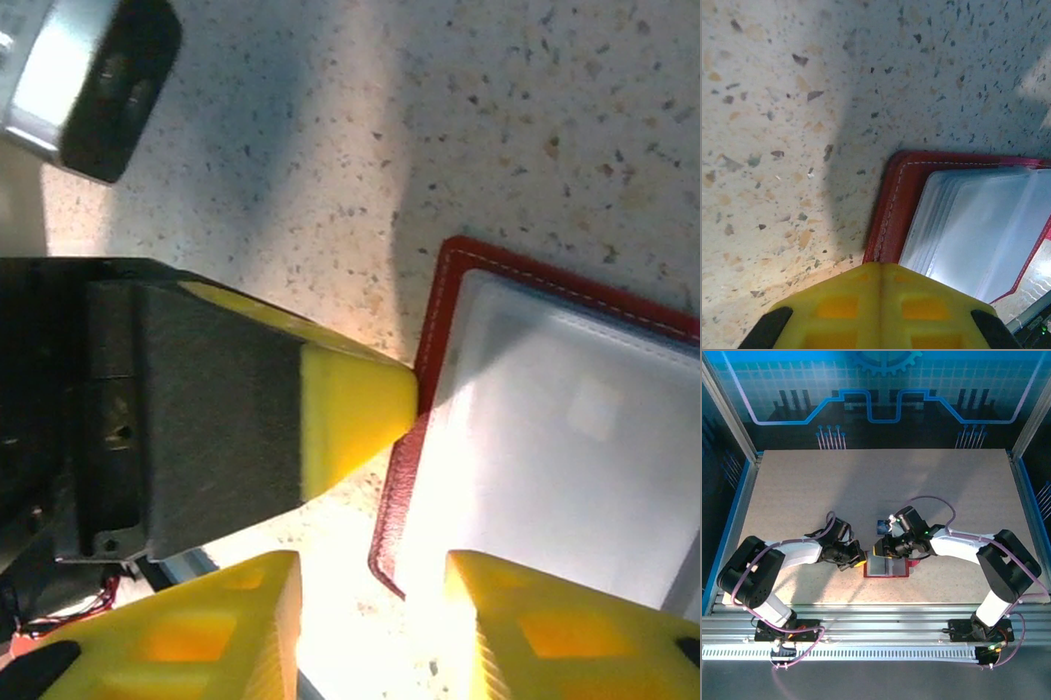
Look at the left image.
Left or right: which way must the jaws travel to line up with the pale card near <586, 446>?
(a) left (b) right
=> (b)
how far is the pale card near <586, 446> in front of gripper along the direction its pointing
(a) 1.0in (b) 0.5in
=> (a)
